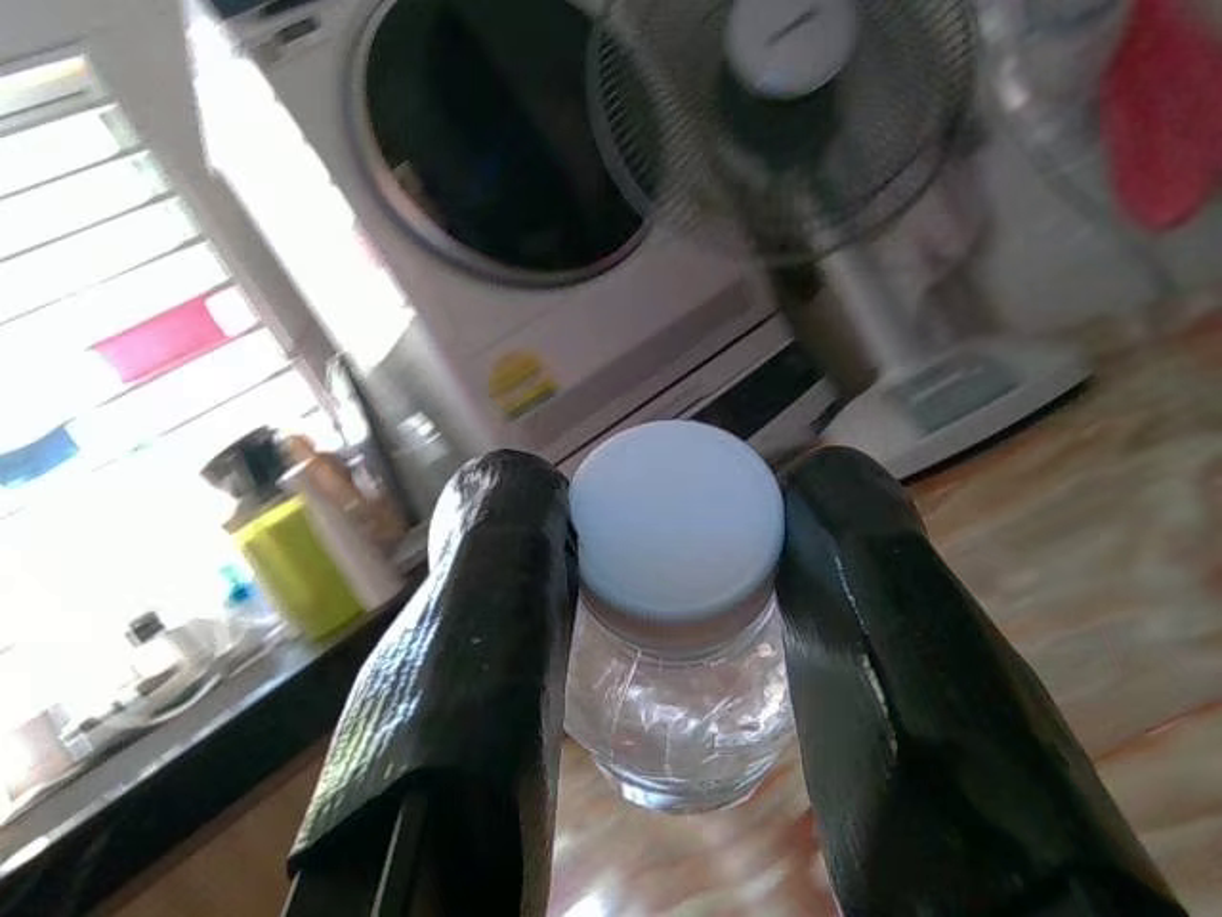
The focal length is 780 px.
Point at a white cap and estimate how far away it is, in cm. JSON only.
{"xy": [676, 505], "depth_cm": 9.8}
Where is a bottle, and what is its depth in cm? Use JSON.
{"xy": [676, 698], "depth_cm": 11.3}
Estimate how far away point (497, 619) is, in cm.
6.6
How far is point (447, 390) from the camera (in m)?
1.007
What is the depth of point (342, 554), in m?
1.098
